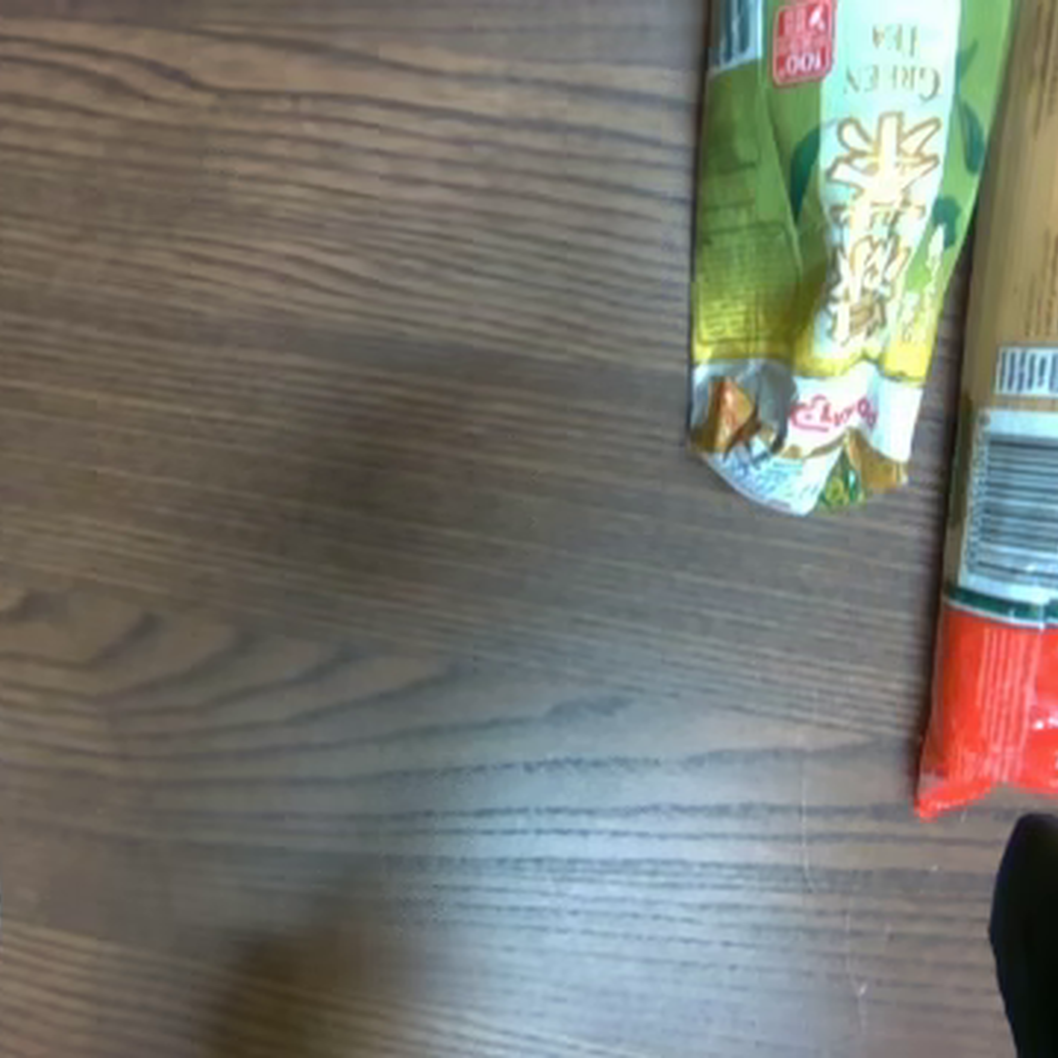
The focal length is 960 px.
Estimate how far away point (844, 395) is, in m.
0.208
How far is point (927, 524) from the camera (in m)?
0.253
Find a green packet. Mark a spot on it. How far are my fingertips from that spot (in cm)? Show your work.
Where the fingertips would meet: at (468, 871), depth ≈ 9.5 cm
Green packet: at (856, 83), depth ≈ 18.6 cm
Ahead = object depth − fingertip depth = 18.6 − 9.5 = 9.1 cm
Right of the fingertips ≈ 7.5 cm
Down from the fingertips ≈ -12.2 cm
Total distance = √(ahead² + right² + down²) = √(9.1² + 7.5² + (-12.2)²) = 17.0 cm
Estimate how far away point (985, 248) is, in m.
0.216
